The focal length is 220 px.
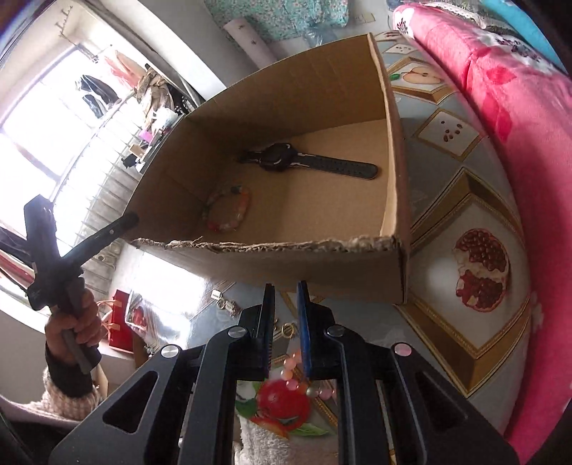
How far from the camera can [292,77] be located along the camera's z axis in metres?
0.198

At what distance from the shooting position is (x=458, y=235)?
125mm

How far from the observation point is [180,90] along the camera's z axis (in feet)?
4.884

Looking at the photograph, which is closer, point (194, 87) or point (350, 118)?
point (350, 118)

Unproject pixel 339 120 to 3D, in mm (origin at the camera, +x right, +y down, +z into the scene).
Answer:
(68, -140, 235)

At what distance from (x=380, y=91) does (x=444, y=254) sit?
173mm

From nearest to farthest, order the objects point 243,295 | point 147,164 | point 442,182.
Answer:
point 442,182 → point 243,295 → point 147,164

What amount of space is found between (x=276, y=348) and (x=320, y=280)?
0.094 meters

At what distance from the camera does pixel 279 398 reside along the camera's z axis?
144mm

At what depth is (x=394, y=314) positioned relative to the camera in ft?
0.438

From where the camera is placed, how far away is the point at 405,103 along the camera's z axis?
204 millimetres

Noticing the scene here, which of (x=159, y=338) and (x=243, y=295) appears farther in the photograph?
(x=159, y=338)

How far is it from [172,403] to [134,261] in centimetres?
202.7

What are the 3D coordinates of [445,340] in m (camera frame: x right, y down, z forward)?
(0.106, 0.068, 0.102)

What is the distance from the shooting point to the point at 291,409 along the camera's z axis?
5.31 inches

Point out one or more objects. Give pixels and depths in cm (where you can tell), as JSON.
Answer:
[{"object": "watch", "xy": [307, 165], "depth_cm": 23.5}, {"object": "worktop", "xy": [465, 272], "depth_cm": 11.2}, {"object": "pink bead string", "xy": [297, 376]}, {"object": "bead bracelet", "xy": [229, 211]}, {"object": "cardboard box", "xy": [390, 143]}]

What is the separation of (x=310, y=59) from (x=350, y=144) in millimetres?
105

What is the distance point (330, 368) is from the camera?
0.064 m
